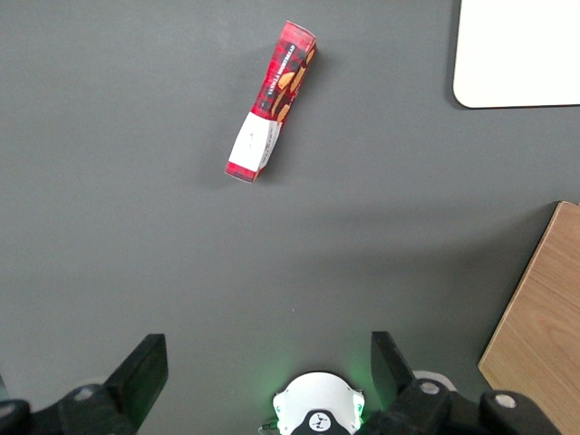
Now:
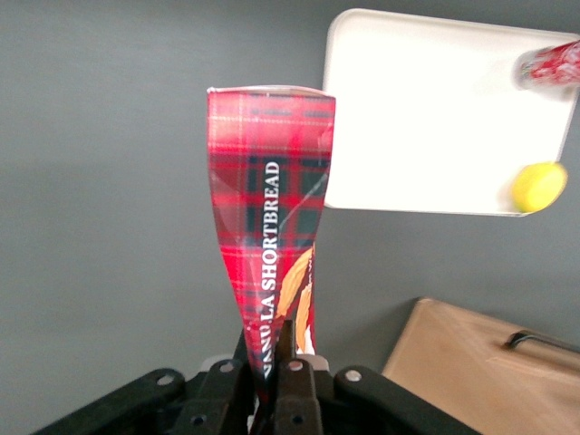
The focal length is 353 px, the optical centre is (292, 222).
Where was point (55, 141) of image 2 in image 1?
[227, 66]
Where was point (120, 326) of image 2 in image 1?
[276, 234]
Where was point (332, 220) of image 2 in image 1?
[471, 121]
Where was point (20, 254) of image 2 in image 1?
[198, 169]
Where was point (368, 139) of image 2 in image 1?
[510, 32]
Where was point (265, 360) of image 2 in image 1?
moved
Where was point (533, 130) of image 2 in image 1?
out of view
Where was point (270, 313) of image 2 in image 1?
moved
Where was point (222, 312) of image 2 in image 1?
[366, 218]
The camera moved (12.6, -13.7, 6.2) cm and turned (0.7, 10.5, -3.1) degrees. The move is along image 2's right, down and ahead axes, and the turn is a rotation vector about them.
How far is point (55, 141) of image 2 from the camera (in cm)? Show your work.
In image 1: (227, 66)
Lens distortion: small
With the camera's turn undone = (227, 66) rotated by (-0.7, -10.5, 3.1) degrees = (167, 58)
Shift in x = 167 - 55 = 112 px
Pixels from centre = 167 - 292 = -125 px
Depth = (focal length * move right - pixels from centre * move ahead) / shift = (353 * 12.6 - (-125) * 6.2) / 112 = (4447.8 - (-775)) / 112 = 5222.8 / 112 = 46.6 cm
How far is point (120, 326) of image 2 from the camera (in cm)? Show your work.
In image 1: (276, 234)
Lens distortion: small
With the camera's turn undone = (276, 234) rotated by (-0.7, -10.5, 3.1) degrees = (209, 236)
Shift in y = 236 - 326 = -90 px
Pixels from centre = 236 - 222 = 14 px
Depth = (focal length * move down - pixels from centre * move ahead) / shift = (353 * (-13.7) - 14 * 6.2) / (-90) = (-4836.1 - 86.8) / (-90) = -4922.9 / (-90) = 54.7 cm
